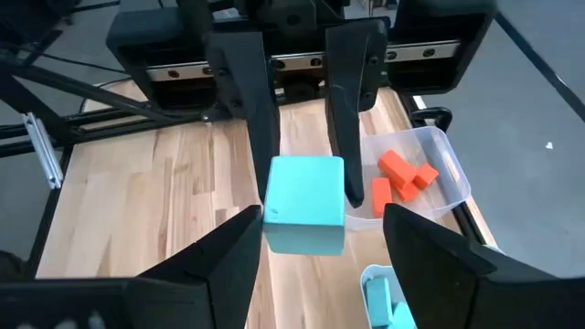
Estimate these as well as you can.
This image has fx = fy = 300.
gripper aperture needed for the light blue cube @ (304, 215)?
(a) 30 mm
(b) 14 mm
a
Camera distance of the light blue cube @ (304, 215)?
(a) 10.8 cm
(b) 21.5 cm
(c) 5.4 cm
a
